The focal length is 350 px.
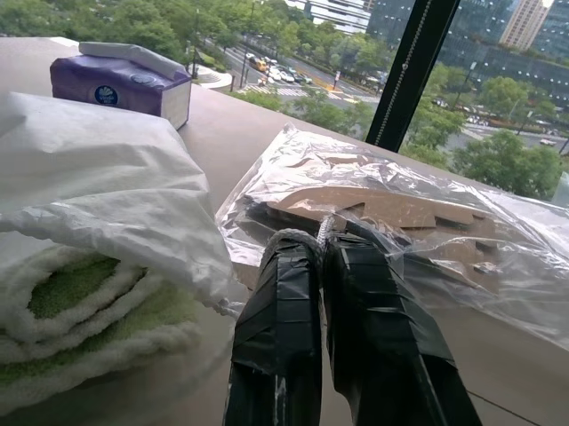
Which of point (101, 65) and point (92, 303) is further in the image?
point (101, 65)

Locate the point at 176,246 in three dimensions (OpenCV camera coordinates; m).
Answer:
(-0.036, 0.012, 0.125)

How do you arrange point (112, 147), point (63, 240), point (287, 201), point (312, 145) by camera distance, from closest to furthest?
point (63, 240) → point (112, 147) → point (287, 201) → point (312, 145)

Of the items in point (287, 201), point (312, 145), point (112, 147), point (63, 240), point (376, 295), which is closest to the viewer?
point (376, 295)

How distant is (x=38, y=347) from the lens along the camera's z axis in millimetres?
110

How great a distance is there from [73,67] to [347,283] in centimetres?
35.9

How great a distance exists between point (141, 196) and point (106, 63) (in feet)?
0.879

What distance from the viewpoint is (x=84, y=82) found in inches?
12.99

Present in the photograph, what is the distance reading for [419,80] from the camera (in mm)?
854

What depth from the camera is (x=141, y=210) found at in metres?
0.131

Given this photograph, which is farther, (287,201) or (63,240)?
(287,201)

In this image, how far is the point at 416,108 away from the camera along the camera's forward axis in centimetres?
91.2

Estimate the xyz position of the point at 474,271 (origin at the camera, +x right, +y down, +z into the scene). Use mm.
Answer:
(128, 38, 227)

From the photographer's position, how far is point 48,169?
16.3cm

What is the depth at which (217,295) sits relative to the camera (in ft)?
0.376

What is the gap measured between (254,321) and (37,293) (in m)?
0.088

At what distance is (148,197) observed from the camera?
0.448 feet

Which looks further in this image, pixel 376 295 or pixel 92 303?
pixel 92 303

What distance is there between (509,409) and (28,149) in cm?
26.5

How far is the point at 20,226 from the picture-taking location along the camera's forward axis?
4.34 inches

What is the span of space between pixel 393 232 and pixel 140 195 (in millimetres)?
175

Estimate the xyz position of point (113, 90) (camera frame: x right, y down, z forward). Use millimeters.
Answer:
(-156, -116, 331)
